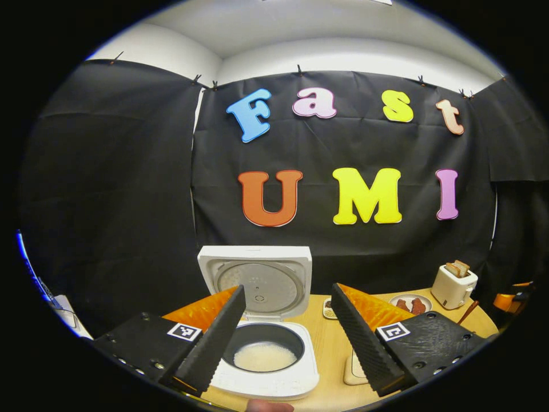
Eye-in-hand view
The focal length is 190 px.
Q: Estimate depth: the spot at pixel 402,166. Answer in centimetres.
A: The range from the camera to the spot at pixel 402,166 is 69.5 cm.
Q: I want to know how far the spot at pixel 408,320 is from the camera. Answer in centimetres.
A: The spot at pixel 408,320 has a depth from the camera of 5.8 cm.
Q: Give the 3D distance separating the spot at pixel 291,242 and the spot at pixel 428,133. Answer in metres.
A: Taking depth into account, the spot at pixel 291,242 and the spot at pixel 428,133 are 0.963 m apart.
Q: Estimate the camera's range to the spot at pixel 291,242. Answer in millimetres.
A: Measured from the camera, the spot at pixel 291,242 is 842 mm away.
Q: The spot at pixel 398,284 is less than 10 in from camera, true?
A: nope
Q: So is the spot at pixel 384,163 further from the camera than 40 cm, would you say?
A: yep
